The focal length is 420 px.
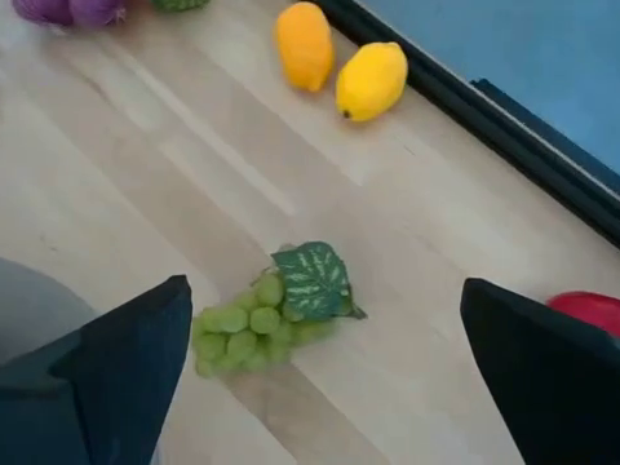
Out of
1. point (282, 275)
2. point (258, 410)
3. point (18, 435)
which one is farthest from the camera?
point (258, 410)

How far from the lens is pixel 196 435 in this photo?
0.307m

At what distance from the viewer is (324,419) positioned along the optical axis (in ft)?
1.018

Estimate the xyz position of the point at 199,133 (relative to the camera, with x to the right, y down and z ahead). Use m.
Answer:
(-0.098, -0.087, 0.363)

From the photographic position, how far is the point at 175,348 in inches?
3.75

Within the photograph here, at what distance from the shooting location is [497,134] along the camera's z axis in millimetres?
355

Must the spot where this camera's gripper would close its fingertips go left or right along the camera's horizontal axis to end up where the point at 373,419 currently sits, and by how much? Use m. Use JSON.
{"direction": "right", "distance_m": 0.043}

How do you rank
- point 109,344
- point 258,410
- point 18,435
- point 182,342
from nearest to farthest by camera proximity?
point 18,435 → point 109,344 → point 182,342 → point 258,410

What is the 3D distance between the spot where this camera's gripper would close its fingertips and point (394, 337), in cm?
23.2

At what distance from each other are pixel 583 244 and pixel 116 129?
1.325 feet

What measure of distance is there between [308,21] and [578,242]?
0.281 m

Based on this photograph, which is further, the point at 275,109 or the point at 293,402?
the point at 275,109

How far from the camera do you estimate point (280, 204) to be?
0.349m

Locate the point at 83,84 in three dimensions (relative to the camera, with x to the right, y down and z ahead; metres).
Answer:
(-0.211, -0.138, 0.373)

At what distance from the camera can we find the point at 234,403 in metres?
0.312

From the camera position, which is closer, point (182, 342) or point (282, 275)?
point (182, 342)

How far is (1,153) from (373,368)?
0.371 metres

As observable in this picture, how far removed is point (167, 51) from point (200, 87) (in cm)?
5.2

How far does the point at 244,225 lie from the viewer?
345 millimetres

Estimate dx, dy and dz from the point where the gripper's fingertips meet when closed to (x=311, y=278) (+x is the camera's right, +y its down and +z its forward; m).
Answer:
(-0.003, 0.013, 0.171)

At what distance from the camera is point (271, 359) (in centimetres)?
28.6

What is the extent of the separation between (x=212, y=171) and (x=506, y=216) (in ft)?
0.810

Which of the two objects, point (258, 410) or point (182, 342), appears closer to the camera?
point (182, 342)

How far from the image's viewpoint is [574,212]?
350 millimetres

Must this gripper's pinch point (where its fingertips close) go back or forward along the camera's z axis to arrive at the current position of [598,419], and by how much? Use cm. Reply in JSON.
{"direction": "back", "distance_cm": 4.2}

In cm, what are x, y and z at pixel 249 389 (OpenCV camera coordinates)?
(-4.6, 11.9, 31.5)

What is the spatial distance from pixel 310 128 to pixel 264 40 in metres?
0.100
